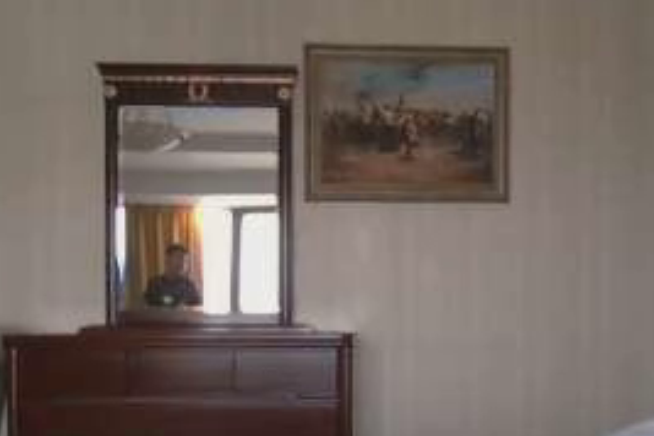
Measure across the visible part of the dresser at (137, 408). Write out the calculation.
Physical size ≈ 111.6 cm
Opposite edges: (8, 413), (348, 401)
Size in pixels = √((348 - 8)² + (413 - 401)²) = 340 px
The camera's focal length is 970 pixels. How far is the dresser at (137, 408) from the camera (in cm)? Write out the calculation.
Distance from the camera = focal length · physical size / size in pixels = 970 · 111.6 / 340 = 318.4 cm
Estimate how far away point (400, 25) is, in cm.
370.1
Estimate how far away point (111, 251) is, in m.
3.588
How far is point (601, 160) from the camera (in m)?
3.788
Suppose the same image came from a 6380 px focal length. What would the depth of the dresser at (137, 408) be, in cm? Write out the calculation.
Distance from the camera = focal length · physical size / size in pixels = 6380 · 111.6 / 340 = 2094.1 cm
